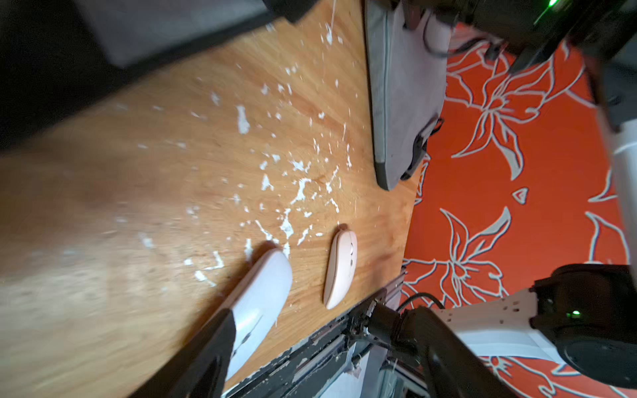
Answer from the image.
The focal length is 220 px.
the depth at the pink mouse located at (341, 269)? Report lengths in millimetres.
310mm
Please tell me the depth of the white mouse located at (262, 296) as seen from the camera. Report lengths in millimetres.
193mm
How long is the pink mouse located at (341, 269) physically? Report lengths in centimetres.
11.1cm
